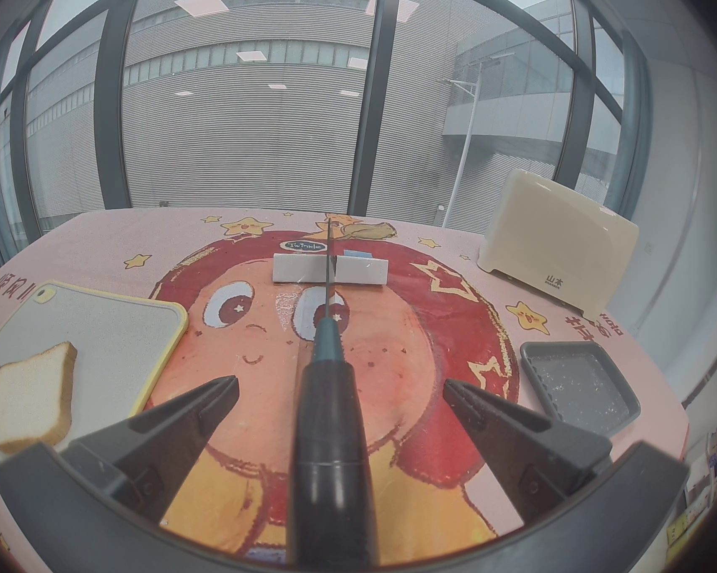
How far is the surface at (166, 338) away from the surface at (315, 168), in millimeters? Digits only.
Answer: 977
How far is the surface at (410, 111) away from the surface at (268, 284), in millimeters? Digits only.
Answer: 1023
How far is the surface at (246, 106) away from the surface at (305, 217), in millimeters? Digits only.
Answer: 810
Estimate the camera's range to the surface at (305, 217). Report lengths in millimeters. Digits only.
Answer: 395
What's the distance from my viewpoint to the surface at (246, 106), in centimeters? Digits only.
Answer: 69.2
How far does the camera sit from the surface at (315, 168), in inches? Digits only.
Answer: 35.6
